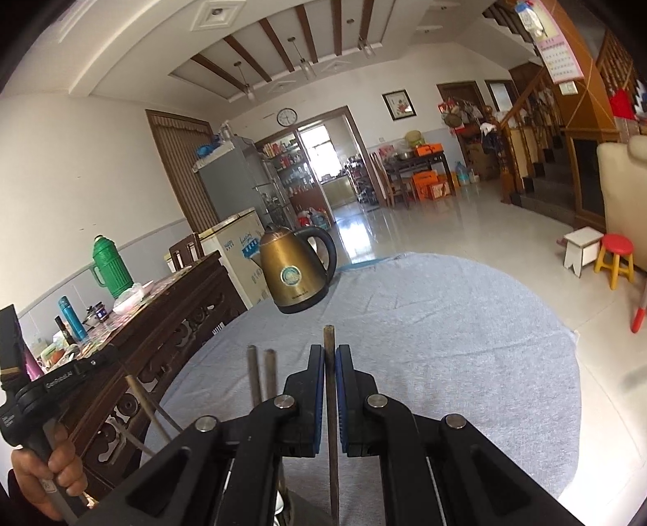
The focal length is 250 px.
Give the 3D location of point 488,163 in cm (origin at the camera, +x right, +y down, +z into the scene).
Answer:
(295.6, -187.5, 363.8)

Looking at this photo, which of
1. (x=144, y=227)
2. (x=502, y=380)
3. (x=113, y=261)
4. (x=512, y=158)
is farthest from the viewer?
(x=512, y=158)

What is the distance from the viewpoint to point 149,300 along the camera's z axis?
2.079ft

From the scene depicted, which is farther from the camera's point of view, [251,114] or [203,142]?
[251,114]

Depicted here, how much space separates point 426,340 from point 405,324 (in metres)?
0.067

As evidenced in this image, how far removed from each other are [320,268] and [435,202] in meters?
3.436

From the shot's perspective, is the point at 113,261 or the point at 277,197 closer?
the point at 113,261

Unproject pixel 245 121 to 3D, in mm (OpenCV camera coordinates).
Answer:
(-1476, -2730, 4150)

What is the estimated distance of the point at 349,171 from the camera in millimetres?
4697

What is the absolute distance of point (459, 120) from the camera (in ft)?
12.357

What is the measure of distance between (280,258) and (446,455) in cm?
61.4

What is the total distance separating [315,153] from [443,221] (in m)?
2.950

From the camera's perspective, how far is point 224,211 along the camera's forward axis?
300.2 cm

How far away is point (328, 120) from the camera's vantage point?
424.6 cm

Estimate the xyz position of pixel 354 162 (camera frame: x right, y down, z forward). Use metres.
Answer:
(0.594, -1.939, 4.604)

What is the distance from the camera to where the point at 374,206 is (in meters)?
4.754

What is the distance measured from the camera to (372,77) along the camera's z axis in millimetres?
3717

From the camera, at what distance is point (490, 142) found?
2.212 meters

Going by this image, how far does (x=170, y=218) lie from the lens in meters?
2.179

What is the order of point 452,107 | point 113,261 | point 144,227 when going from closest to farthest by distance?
point 113,261, point 144,227, point 452,107

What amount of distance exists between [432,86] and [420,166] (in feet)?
6.179

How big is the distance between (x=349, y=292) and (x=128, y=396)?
0.638 meters

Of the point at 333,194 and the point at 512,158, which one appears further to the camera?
the point at 333,194
